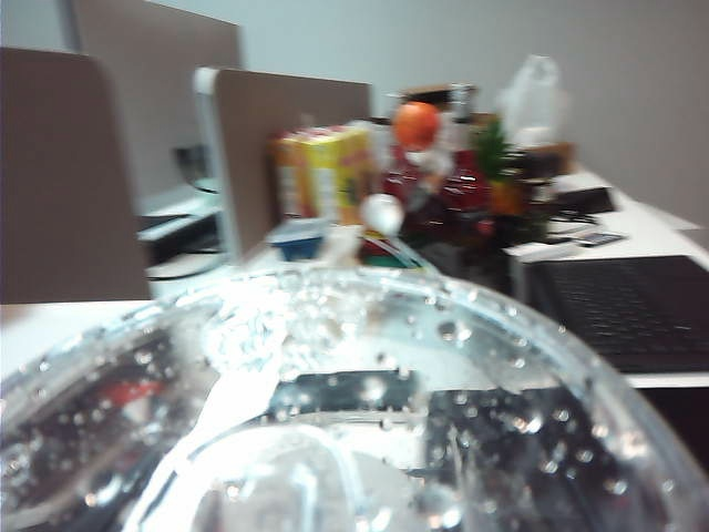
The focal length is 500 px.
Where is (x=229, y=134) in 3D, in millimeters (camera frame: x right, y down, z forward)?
(-195, -193, 732)

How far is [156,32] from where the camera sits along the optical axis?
100.3cm

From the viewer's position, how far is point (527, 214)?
86.5 centimetres

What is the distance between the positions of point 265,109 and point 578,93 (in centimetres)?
147.5

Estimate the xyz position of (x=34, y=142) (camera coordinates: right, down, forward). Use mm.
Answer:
(-267, -101, 410)

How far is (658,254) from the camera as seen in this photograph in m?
0.74

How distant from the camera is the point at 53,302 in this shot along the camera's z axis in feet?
1.42

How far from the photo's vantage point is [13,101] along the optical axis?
39.0 cm

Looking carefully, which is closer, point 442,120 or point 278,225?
point 442,120

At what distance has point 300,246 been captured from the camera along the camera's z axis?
2.153ft

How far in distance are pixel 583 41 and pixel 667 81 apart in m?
0.34

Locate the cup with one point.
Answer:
[332,410]

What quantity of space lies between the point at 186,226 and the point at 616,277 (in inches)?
36.89

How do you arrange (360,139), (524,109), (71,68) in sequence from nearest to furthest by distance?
(71,68)
(360,139)
(524,109)

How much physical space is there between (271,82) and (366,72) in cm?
111.2

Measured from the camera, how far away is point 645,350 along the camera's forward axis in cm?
48.1

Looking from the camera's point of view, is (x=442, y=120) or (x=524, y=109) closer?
(x=442, y=120)

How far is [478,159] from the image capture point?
880 mm
